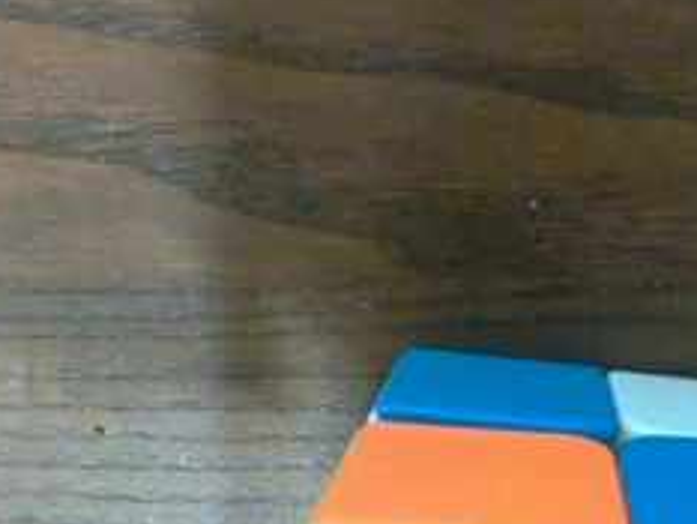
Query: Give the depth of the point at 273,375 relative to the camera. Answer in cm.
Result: 12.5 cm
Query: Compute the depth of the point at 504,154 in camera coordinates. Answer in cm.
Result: 11.6 cm
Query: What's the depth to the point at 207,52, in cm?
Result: 12.0 cm
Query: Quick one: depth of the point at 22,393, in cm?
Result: 13.1 cm
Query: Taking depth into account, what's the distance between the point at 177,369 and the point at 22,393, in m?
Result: 0.020 m
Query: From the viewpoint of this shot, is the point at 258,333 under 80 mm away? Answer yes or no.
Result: no
